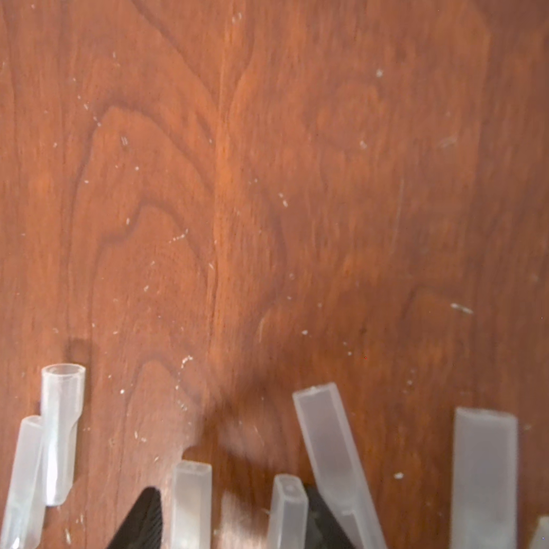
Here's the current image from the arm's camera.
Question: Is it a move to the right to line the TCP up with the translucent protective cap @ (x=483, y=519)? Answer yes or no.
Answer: yes

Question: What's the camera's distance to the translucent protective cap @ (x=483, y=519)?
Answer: The camera is 0.084 m from the translucent protective cap @ (x=483, y=519).

